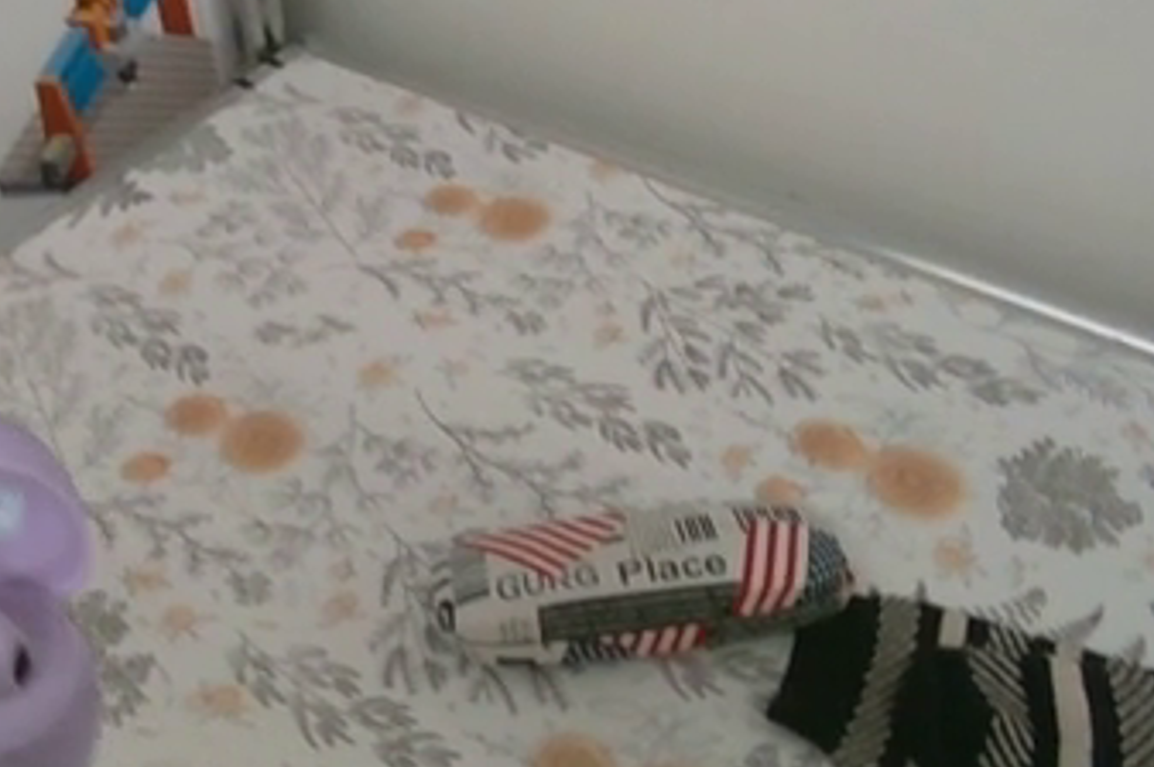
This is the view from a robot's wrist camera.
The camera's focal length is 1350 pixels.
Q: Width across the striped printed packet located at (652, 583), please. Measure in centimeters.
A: 5.9
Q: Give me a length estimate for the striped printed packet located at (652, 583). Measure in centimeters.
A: 16.3
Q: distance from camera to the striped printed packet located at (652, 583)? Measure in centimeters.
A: 51.7
